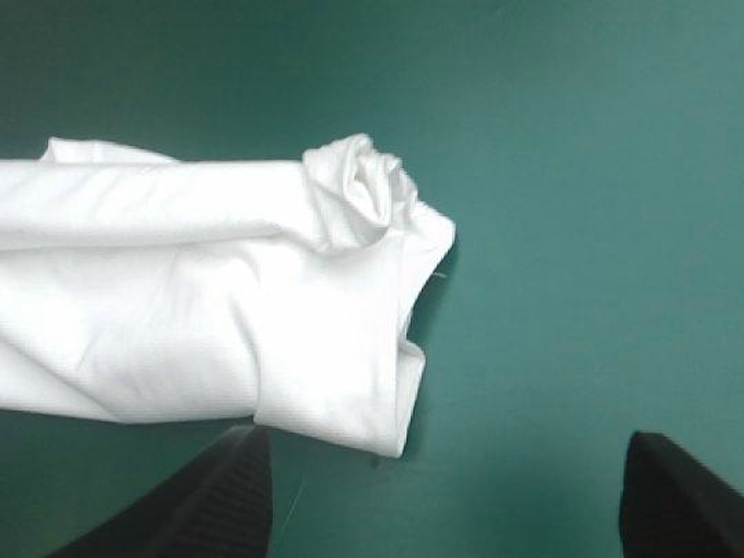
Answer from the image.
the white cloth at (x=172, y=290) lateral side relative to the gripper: left
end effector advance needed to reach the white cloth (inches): 7.6
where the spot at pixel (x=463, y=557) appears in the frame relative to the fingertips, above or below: below
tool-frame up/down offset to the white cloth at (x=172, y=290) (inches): down 1.3
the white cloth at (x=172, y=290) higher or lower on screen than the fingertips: higher
